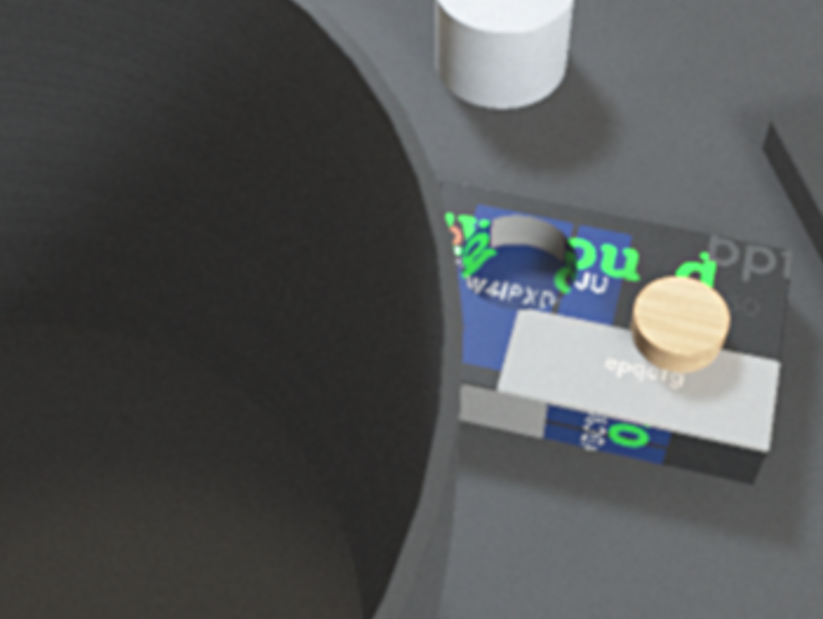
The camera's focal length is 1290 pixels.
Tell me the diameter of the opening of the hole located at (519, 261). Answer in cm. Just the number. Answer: 3.0
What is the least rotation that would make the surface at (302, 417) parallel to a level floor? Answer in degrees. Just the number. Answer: 71
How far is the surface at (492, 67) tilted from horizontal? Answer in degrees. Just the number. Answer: 90
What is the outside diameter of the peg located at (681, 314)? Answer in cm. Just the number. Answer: 2.2
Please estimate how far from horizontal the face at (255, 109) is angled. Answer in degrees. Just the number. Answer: 87
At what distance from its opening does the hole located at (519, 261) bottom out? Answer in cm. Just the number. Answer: 1.1
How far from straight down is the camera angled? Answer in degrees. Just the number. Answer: 36
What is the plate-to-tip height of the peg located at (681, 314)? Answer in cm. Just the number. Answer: 0.8
